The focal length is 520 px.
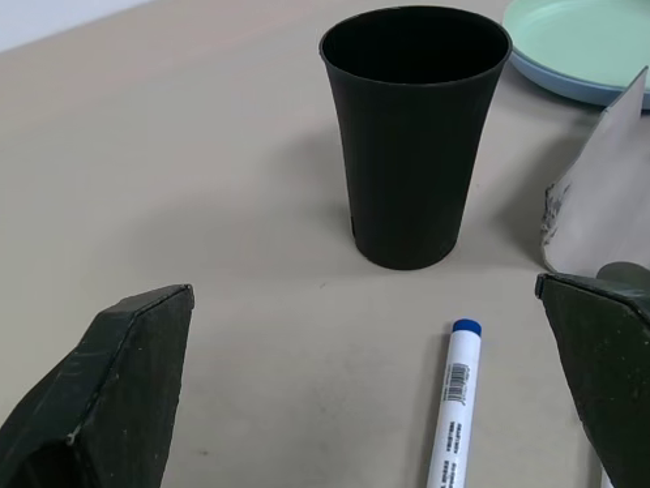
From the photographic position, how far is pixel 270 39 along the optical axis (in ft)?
1.516

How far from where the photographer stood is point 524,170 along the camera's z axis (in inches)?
12.44

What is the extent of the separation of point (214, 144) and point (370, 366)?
7.65 inches

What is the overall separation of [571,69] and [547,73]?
0.043 meters

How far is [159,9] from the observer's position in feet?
1.718

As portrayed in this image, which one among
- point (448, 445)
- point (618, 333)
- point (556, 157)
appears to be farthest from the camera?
point (556, 157)

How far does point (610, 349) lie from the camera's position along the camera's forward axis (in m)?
0.081

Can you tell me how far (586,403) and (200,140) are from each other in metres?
0.309

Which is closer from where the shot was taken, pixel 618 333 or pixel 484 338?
pixel 618 333

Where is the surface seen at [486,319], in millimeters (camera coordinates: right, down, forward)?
(74, 35, 239)

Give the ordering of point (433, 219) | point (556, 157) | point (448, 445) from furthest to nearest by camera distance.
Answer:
point (556, 157) > point (433, 219) > point (448, 445)

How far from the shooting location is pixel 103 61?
44.5cm

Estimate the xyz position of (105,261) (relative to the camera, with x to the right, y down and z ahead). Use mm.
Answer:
(-119, 10, 276)

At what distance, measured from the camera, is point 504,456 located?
19.5 centimetres

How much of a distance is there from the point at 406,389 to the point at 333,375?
0.032 m

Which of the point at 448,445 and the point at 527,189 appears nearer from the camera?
the point at 448,445

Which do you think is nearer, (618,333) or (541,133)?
(618,333)

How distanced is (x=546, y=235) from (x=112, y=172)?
0.854ft

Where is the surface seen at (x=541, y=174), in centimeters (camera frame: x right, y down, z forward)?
(13.2, -4.3, 31.5)

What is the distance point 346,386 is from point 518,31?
35.3 centimetres

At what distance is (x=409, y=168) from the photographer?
222mm

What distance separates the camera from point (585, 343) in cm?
8.9

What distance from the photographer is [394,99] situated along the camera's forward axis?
19.8 cm
